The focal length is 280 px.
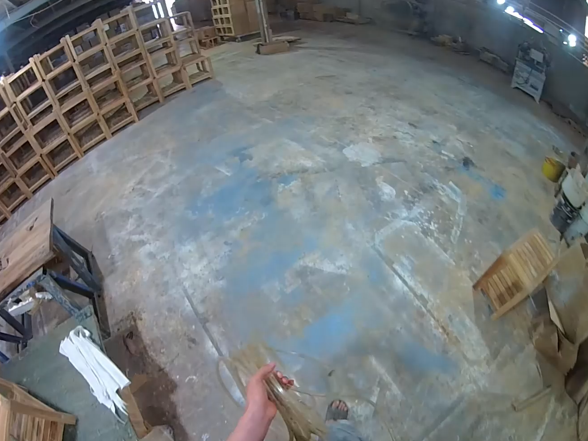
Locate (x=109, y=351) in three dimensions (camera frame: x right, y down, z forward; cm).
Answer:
(-114.9, 82.0, 130.7)

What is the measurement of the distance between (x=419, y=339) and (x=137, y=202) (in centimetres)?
243.2

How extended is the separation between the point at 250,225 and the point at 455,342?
1.615 meters

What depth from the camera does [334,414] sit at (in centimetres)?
109.9

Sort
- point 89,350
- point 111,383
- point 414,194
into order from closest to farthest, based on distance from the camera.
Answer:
point 111,383 < point 89,350 < point 414,194

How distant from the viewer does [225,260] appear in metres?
1.820

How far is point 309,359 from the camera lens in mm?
1344

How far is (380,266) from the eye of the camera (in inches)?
69.16

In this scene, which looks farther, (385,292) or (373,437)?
(385,292)

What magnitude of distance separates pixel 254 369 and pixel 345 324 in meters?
1.116

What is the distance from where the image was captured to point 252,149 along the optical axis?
257.5 cm

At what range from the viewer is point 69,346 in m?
0.914

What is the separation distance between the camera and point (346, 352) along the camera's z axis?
136.5 cm

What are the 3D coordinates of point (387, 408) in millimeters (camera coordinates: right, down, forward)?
(517, 944, 1121)

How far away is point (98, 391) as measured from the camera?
796 mm

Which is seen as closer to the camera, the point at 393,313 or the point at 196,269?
the point at 393,313

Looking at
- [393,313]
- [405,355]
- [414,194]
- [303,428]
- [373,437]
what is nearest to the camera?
[303,428]

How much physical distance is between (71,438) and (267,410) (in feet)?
3.582

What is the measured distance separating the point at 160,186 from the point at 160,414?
6.201 feet

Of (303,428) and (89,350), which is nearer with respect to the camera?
(303,428)

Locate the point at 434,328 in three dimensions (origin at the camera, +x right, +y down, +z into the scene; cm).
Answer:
(87.0, 62.3, 141.6)

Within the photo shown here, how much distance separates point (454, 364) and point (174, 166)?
277.6 cm

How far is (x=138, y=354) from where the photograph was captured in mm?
1326
